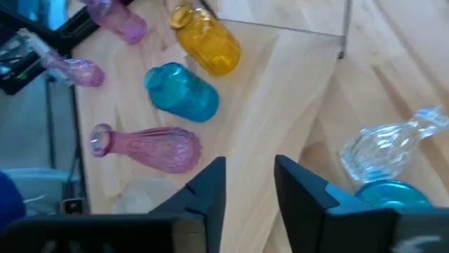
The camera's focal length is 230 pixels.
1. gripper close to the ribbed pink vase @ x=164, y=147: should it move right or left to back off?
Right
2. Is the tool center point of the end effector to the right of the amber vase @ x=206, y=39? Write 1 for yes and 0 for no.
1
3. To be placed on the ribbed pink vase @ x=164, y=147, does the amber vase @ x=206, y=39 have to go down or up in the frame?
Down
